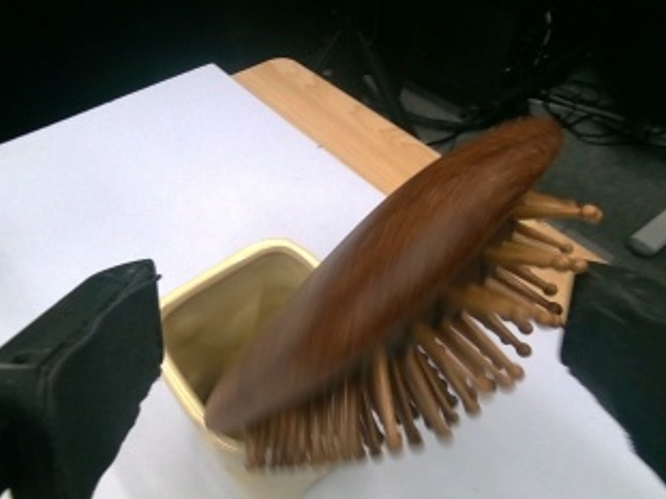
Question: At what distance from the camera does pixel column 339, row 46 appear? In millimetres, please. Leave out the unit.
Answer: 1437

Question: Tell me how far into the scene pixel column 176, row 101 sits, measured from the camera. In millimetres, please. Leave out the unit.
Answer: 486

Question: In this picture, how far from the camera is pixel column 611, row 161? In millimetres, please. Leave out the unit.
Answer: 1531

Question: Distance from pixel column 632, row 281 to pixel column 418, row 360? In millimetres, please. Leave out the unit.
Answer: 43

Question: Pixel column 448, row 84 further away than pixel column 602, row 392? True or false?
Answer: True

